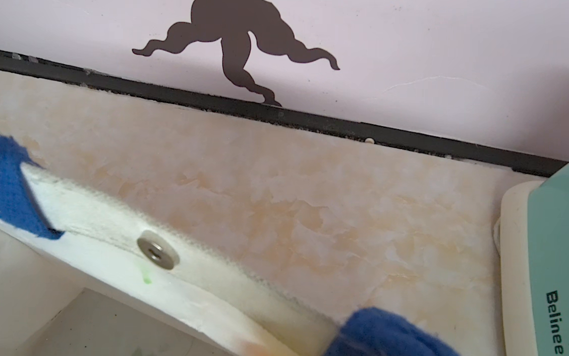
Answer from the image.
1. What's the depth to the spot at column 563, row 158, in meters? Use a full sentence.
The distance from the camera to the spot at column 563, row 158 is 0.456 m.
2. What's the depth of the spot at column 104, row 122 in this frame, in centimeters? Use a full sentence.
The distance from the camera to the spot at column 104, row 122 is 40.0 cm.
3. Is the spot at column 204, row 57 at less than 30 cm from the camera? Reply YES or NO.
NO
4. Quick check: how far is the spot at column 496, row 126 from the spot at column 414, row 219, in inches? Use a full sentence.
As the crow flies, the spot at column 496, row 126 to the spot at column 414, row 219 is 6.7 in.
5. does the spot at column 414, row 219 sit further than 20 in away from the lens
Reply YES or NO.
NO
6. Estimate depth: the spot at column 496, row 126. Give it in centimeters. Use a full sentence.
From the viewpoint of this photo, the spot at column 496, row 126 is 43.7 cm away.
